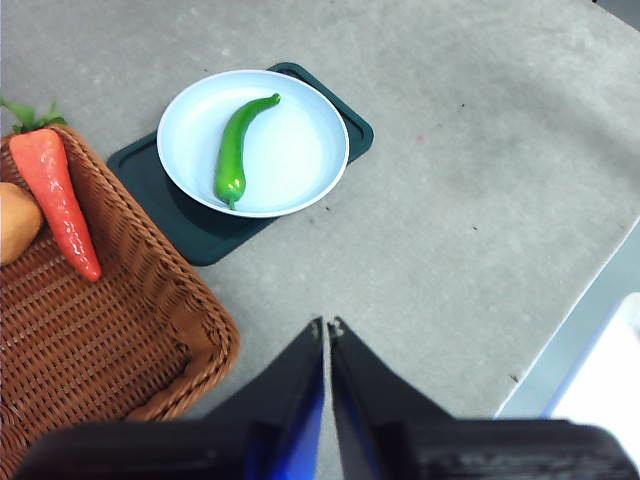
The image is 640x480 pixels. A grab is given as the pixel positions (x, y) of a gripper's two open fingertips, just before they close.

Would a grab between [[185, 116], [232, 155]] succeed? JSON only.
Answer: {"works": false, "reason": "too_narrow"}

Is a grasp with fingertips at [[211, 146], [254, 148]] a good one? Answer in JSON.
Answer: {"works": true}

